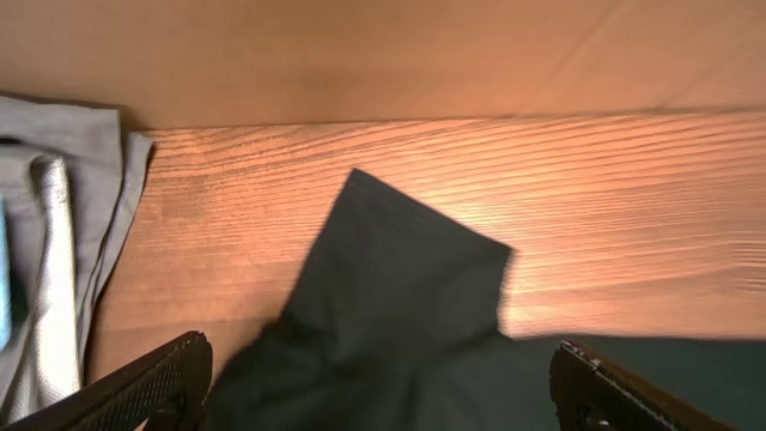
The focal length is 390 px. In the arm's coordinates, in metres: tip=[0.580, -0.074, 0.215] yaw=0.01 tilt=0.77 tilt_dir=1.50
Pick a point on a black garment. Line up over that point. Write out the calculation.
Black garment: pixel (384, 353)
Where the gripper would land: (361, 345)
Error right in the image ≈ 0.019 m
Error up in the image ≈ -0.006 m
Image right, in the arm's axes = (cos(yaw), sin(yaw)) = (cos(0.01), sin(0.01)) = (1.000, 0.010)
Image up, in the arm's axes = (-sin(yaw), cos(yaw)) = (-0.010, 1.000)
Move = error right × image right + error up × image up = 0.019 × (1.000, 0.010) + (-0.006) × (-0.010, 1.000) = (0.019, -0.006) m
Target = tip + move = (0.580, -0.074) + (0.019, -0.006) = (0.599, -0.080) m
Distance to move = √(0.019² + (-0.006)²) = 0.01992 m
Lined up before the move (within 0.02 m)? 0.01992 < 0.02, so yes
